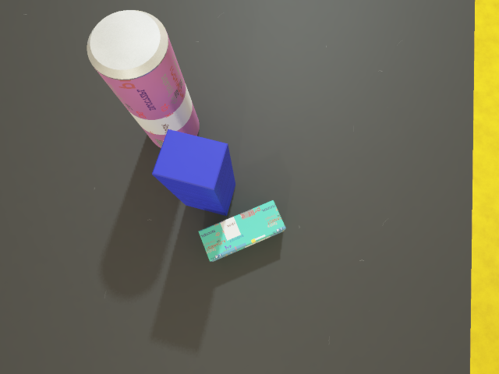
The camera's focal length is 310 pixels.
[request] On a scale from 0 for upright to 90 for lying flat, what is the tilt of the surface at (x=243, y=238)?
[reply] ~90 deg
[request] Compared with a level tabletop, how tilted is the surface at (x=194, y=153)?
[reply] ~0 deg
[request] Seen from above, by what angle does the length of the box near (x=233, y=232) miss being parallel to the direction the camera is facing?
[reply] ~68 deg
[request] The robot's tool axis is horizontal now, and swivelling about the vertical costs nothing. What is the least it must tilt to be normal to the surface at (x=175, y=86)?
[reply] ~0 deg
